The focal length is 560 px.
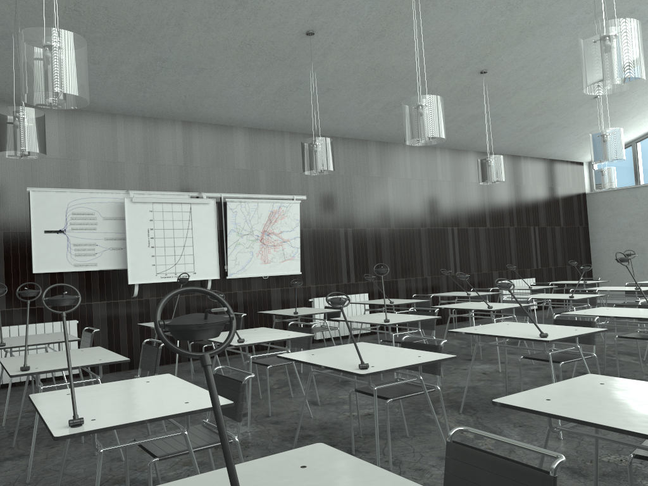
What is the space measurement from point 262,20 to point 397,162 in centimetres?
427

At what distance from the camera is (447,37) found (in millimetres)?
7121

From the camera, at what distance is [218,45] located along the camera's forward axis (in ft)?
20.8

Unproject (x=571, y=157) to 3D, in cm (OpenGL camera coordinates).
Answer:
(550, 191, -1248)

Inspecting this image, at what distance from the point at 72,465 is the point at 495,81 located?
24.5 ft

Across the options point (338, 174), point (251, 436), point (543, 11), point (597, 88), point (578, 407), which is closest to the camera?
point (578, 407)

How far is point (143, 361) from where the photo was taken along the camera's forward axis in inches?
170

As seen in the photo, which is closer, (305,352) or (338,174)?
(305,352)

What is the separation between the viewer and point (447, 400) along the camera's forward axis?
4.82 meters

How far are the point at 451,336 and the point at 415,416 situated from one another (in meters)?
4.33

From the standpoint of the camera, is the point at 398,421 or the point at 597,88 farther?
the point at 398,421

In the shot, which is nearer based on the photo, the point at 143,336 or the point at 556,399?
the point at 556,399

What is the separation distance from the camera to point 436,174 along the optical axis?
10276 mm

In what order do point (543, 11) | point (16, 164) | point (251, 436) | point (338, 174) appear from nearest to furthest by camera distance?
point (251, 436)
point (16, 164)
point (543, 11)
point (338, 174)

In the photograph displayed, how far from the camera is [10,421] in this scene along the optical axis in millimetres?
4829

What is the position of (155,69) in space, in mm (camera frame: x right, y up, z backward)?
(-1947, 2006, -6503)

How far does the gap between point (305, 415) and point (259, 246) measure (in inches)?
149

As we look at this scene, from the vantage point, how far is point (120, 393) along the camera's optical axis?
8.84 ft

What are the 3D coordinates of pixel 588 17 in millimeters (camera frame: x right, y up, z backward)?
(3475, 2960, -7364)

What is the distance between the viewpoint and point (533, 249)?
1170 centimetres

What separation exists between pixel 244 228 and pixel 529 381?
425 centimetres

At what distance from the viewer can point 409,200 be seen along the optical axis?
9.84m

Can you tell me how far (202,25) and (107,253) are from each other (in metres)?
2.95
